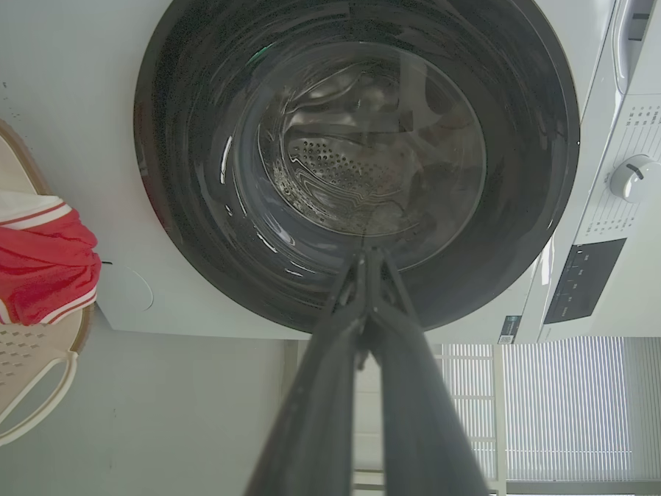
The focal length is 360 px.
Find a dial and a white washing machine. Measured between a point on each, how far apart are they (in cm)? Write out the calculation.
Dial: pixel (637, 175), depth ≈ 42.1 cm
White washing machine: pixel (267, 125), depth ≈ 46.1 cm
Difference in the image plane ≈ 45.3 cm
Depth difference = 46.1 - 42.1 = 4.0 cm
Total distance = √(difference in the image plane² + depth difference²) = √(45.3² + 4.0²) = 45.5 cm
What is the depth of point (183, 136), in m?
0.402
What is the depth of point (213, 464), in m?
1.073
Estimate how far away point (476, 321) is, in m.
0.576
